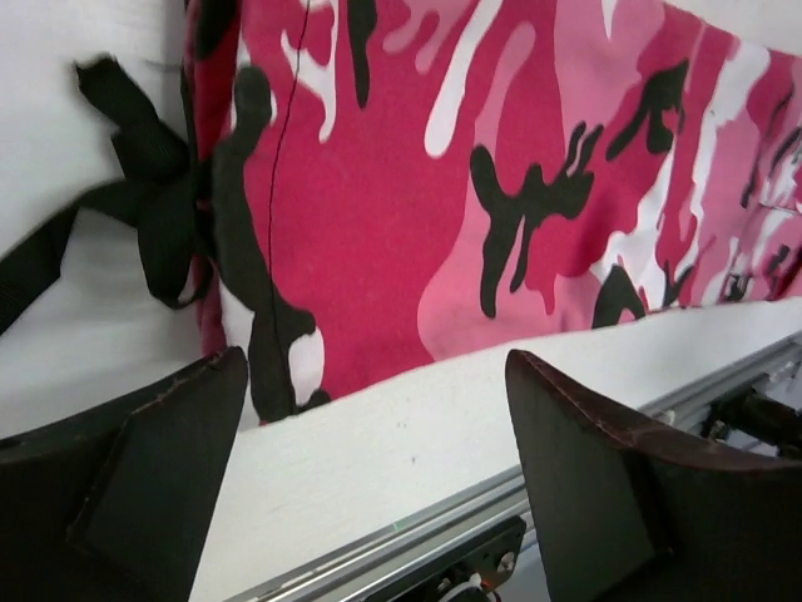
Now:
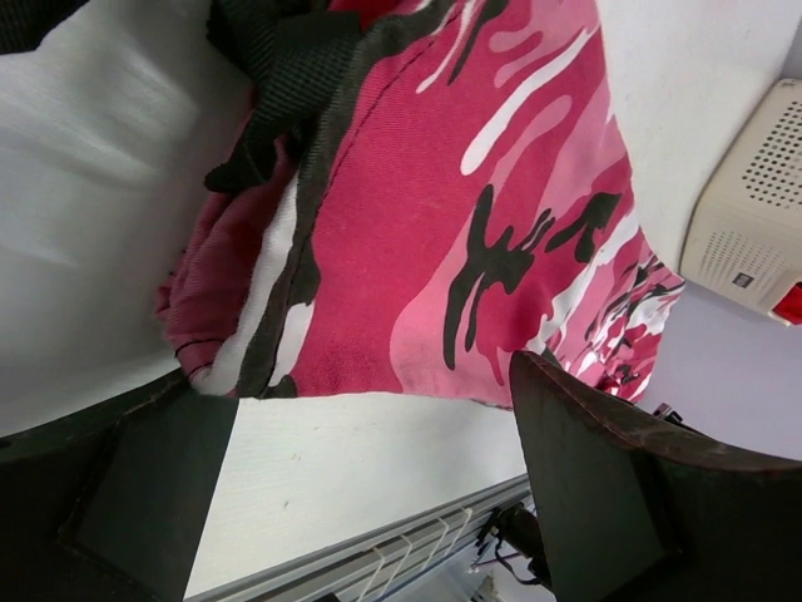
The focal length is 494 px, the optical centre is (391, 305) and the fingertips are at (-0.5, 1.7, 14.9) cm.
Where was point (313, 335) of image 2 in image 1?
[332, 350]
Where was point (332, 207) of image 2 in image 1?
[287, 263]
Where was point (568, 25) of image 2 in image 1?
out of view
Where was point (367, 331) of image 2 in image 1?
[390, 323]
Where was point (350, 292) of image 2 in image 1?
[355, 304]
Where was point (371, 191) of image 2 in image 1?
[327, 227]
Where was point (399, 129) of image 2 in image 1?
[328, 170]
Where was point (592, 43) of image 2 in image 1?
out of view
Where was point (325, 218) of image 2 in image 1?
[284, 274]
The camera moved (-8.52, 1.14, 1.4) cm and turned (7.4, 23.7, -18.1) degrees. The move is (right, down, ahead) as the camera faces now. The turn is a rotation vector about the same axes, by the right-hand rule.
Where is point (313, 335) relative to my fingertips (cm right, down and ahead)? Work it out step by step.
Match in image 1: (332, 350)
Lens distortion: small
With the camera's turn undone = (332, 350) rotated by (-7.4, -23.7, 18.1) degrees = (74, 367)
Disparity in x = 74 - 313 = -239 px
Pixels from centre = 74 - 391 = -317 px
Depth = (focal length * move right - pixels from centre * move ahead) / disparity = (494 * (-8.52) - (-317) * 1.4) / (-239) = (-4208.88 - (-443.8)) / (-239) = -3765.08 / (-239) = 15.8 cm
Right of the camera = (x - centre x) * depth / focal length = (313 - 391) * 15.8 / 494 = -2.5 cm
Down from the camera = (y - centre y) * depth / focal length = (335 - 305) * 15.8 / 494 = 1.0 cm
From the fingertips = (right, down, depth) - fingertips = (-2.5, 1.0, 15.8) - (-0.5, 1.7, 14.9) = (-2.0, -0.7, 0.9) cm
Between the fingers? maybe
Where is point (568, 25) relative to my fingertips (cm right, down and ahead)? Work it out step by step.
Match in image 1: out of view, so can't triangulate
Estimated depth: about 18.6 cm
Right of the camera: about 6.7 cm
Down from the camera: about -10.7 cm
From the fingertips = (right, down, depth) - fingertips = (6.7, -10.7, 18.6) - (-0.5, 1.7, 14.9) = (7.2, -12.4, 3.7) cm
Between the fingers? no
